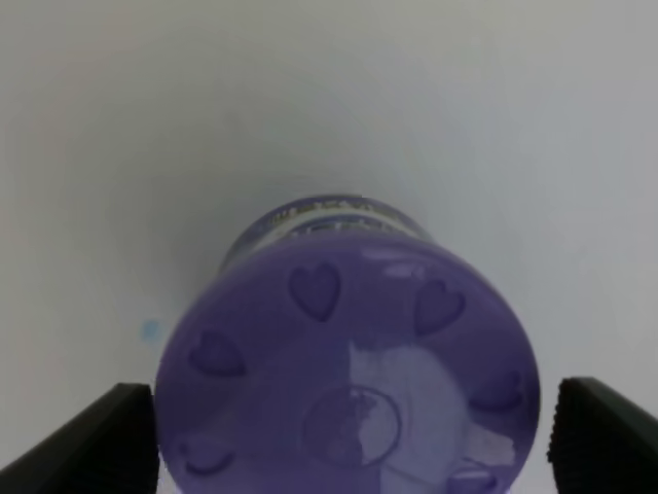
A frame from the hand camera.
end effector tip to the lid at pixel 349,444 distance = 1.2 cm
